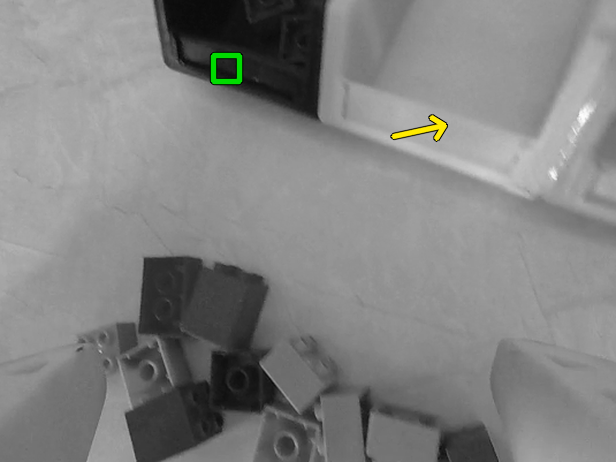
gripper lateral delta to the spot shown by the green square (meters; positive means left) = +0.04
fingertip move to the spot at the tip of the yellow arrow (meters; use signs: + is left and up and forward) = [-0.07, +0.01, +0.15]
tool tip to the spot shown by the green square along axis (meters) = 0.22
